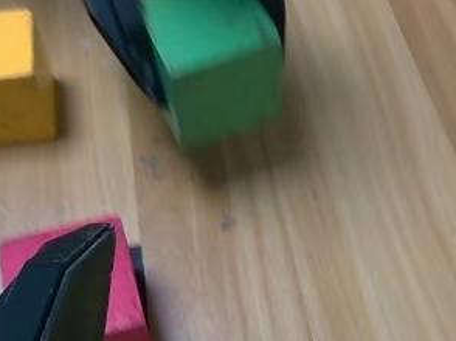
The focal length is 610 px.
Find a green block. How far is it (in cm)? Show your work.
Pixel: (217, 42)
Edge pixels: (159, 70), (281, 43)
Apparent size = √((281 - 159)² + (70 - 43)²) = 125 px
Actual size ≈ 4.3 cm
Distance = focal length × actual size / apparent size = 610 × 4.3 / 125 = 21.0 cm
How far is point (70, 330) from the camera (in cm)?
9.9
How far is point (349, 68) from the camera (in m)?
0.29
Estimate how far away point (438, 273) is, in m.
0.23
